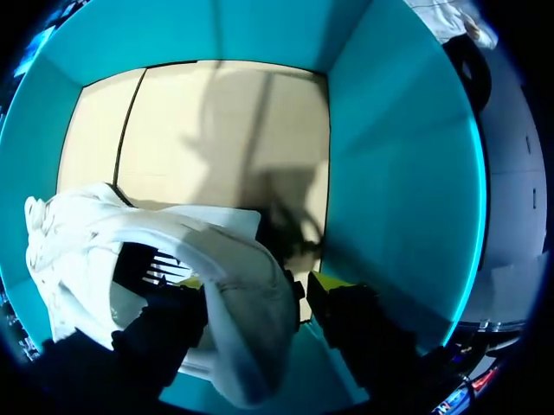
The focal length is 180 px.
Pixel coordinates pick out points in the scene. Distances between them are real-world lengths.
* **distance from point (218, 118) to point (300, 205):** 11 centimeters
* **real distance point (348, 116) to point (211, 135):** 12 centimeters
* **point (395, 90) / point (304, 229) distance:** 13 centimeters
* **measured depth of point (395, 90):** 7 centimeters
